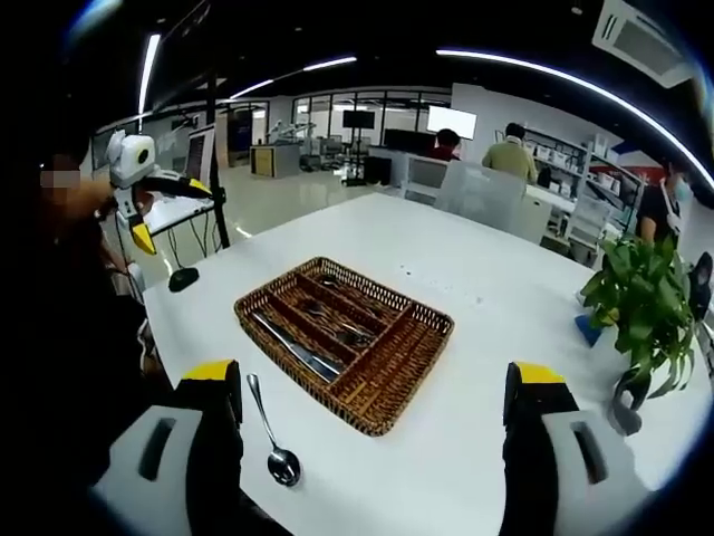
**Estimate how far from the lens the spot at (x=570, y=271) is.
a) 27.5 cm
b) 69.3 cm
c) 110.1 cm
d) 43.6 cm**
b

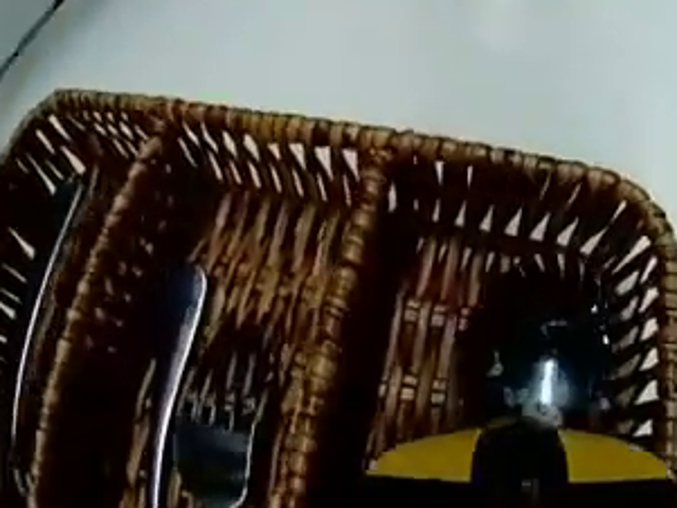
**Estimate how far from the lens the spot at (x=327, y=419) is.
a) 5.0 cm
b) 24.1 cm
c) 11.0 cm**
c

